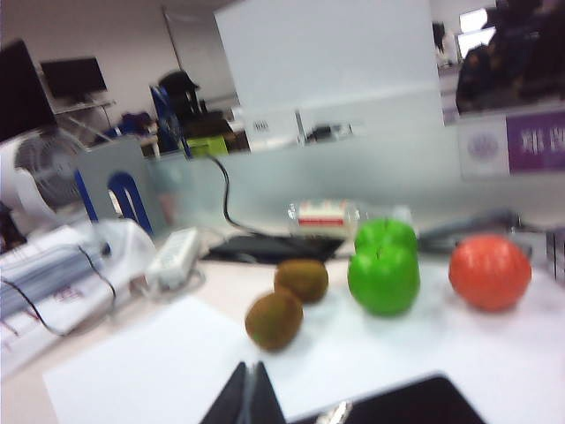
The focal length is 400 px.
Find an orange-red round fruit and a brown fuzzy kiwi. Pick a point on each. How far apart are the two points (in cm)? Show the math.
Orange-red round fruit: at (489, 267), depth ≈ 38.8 cm
Brown fuzzy kiwi: at (274, 320), depth ≈ 42.5 cm
Offset across the image ≈ 21.7 cm
Depth offset = 42.5 − 38.8 = 3.7 cm
Total distance = √(offset across the image² + depth offset²) = √(21.7² + 3.7²) = 22.0 cm
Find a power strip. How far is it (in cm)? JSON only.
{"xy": [169, 268], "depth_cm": 63.3}
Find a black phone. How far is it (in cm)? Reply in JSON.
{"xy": [430, 401], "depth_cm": 31.8}
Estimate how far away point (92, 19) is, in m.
4.30
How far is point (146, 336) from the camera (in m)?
0.54
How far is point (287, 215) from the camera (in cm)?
78.9
